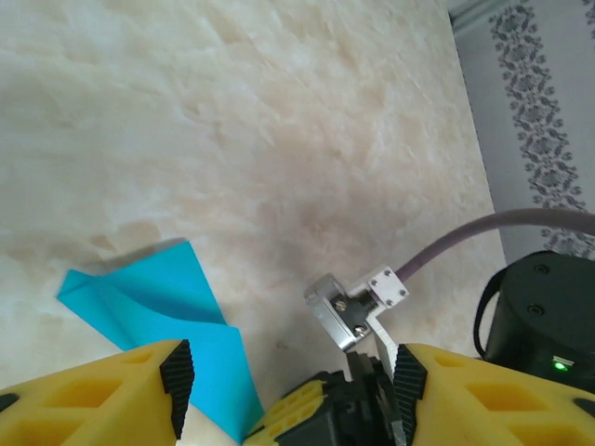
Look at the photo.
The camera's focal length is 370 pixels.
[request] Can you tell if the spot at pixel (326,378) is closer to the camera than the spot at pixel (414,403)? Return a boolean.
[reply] false
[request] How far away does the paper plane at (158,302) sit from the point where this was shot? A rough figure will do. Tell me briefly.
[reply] I'd say 22 cm.
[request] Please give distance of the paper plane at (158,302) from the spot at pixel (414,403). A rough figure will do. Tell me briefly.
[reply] Estimated: 17 cm.
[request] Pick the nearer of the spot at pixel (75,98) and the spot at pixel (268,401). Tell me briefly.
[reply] The spot at pixel (75,98) is closest.
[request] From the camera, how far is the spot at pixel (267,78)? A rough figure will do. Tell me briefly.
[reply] Roughly 32 cm from the viewpoint.
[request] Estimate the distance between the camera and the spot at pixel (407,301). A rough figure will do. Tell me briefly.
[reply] About 39 cm from the camera.
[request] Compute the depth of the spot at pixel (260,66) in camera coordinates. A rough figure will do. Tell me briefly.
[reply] Estimated at 32 cm.
